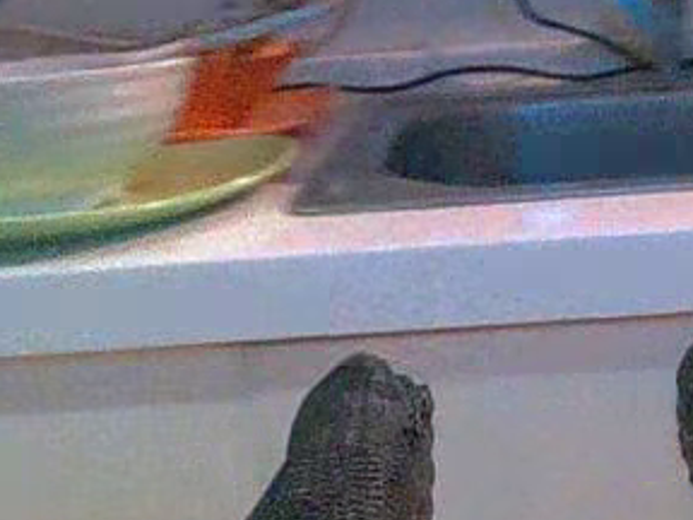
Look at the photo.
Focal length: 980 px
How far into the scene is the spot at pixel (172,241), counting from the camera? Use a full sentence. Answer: The distance from the camera to the spot at pixel (172,241) is 43.4 centimeters.
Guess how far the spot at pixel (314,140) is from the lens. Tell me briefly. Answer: The spot at pixel (314,140) sits 68.3 centimeters from the camera.
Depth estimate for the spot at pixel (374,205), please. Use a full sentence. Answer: The camera depth at the spot at pixel (374,205) is 45.3 centimeters.
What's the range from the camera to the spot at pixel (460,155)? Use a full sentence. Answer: The estimated depth of the spot at pixel (460,155) from the camera is 77.8 centimeters.
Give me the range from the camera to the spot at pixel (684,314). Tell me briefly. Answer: The spot at pixel (684,314) sits 38.2 centimeters from the camera.
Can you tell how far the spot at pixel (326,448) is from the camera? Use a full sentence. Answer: Looking through the camera, the spot at pixel (326,448) is about 8.3 centimeters away.
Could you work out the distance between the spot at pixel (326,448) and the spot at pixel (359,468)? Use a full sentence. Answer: The direct distance between the spot at pixel (326,448) and the spot at pixel (359,468) works out to 0.4 centimeters.
